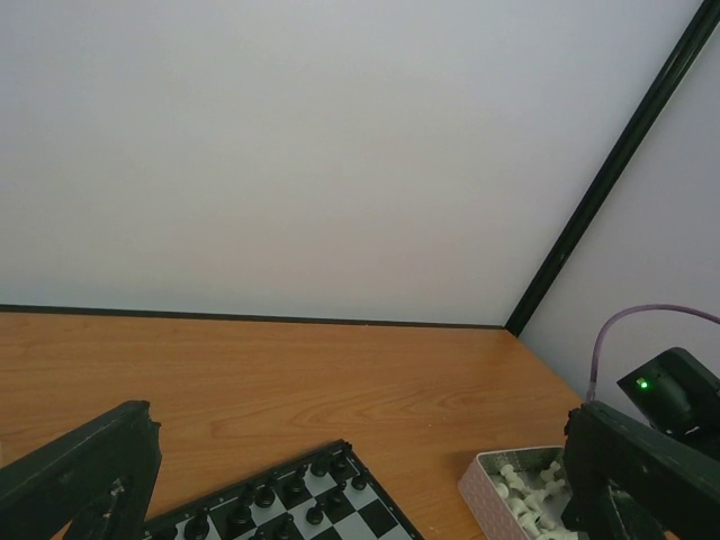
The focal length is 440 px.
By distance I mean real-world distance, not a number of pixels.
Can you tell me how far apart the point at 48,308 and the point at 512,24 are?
2.390 ft

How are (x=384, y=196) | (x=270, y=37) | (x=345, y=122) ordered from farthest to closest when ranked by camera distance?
(x=384, y=196) → (x=345, y=122) → (x=270, y=37)

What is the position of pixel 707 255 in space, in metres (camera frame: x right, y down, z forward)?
(0.596, -0.026, 0.739)

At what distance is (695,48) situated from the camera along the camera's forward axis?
30.39 inches

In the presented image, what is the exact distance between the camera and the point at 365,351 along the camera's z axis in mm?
698

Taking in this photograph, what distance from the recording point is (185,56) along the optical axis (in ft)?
1.56

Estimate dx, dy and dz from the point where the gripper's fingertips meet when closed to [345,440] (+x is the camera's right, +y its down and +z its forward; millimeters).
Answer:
(-14, 165, 424)

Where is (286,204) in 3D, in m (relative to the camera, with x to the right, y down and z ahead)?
(-0.099, -0.095, 0.624)

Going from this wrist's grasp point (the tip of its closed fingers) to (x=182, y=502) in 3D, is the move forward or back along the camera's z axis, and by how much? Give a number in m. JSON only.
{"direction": "forward", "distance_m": 0.291}

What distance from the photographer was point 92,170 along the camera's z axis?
49.6 centimetres

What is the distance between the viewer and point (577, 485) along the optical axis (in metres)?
0.09

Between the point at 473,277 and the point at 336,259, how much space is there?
321 millimetres

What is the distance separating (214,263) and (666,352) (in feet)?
1.80

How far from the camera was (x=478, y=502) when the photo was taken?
19.14 inches

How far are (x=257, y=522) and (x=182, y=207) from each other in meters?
0.38

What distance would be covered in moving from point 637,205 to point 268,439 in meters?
0.80

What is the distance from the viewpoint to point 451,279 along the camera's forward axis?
0.87 meters

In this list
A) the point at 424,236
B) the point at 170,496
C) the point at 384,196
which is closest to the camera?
the point at 170,496

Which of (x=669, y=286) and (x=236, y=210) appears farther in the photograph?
(x=669, y=286)

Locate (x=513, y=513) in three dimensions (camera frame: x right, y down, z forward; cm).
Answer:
(16.1, 24.8, 44.7)

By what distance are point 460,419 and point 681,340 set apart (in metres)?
0.44

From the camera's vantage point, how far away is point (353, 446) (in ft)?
1.69

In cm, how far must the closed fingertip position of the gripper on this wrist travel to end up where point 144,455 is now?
4.6

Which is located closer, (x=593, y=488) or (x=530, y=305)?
(x=593, y=488)

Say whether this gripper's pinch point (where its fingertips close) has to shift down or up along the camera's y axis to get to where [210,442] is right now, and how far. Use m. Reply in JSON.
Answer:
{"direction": "down", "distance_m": 0.141}

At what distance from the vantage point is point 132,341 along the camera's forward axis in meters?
0.53

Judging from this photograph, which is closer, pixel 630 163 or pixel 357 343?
pixel 357 343
